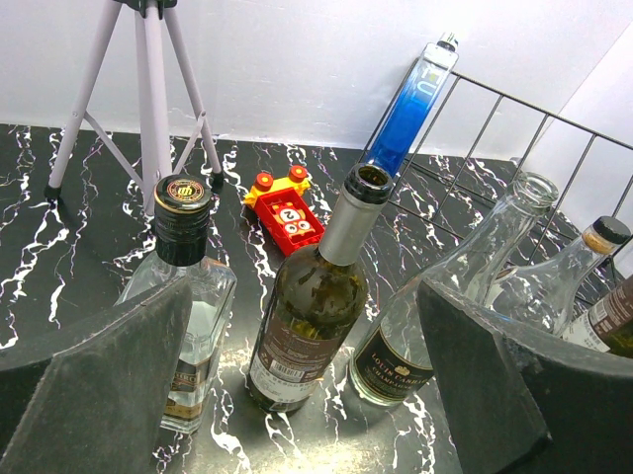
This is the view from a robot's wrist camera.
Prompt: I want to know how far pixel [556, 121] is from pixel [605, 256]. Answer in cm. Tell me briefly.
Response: Looks like 72.1 cm.

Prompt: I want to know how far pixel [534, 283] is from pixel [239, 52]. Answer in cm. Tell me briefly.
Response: Looks like 55.4 cm.

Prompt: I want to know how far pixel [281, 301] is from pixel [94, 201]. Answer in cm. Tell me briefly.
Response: Looks like 39.0 cm.

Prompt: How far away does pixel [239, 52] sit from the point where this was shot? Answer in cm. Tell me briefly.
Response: 63.8 cm or so.

